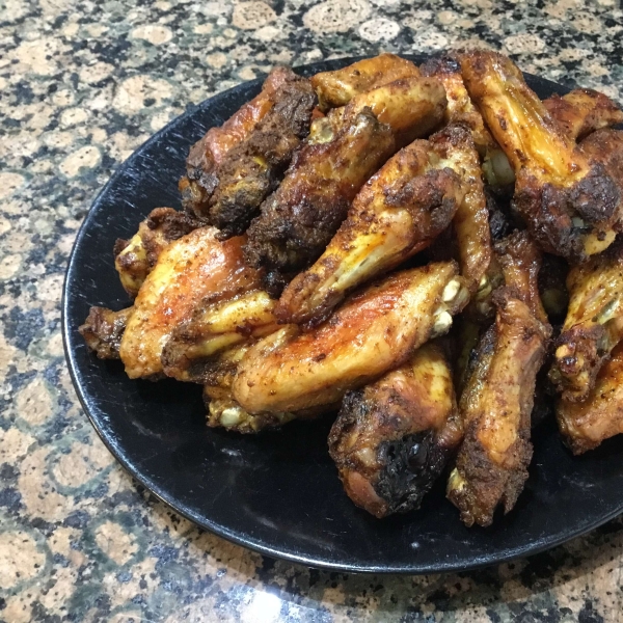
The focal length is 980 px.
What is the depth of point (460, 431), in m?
0.325
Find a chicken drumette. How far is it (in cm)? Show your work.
Location: (398, 434)
Edge pixels: (362, 507), (439, 345)
Span in pixels = √((439 - 362)² + (507 - 345)²) = 179 px
Physical span ≈ 5.8 cm
Depth = focal length · physical span / span in pixels = 980 · 5.8 / 179 = 31.8 cm
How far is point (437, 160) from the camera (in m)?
0.346
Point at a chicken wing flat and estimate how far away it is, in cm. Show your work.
Location: (502, 391)
Edge pixels: (479, 524), (526, 234)
Span in pixels = √((526 - 479)² + (524 - 234)²) = 294 px
Physical span ≈ 9.8 cm
Depth = focal length · physical span / span in pixels = 980 · 9.8 / 294 = 32.7 cm
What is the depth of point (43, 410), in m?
0.405
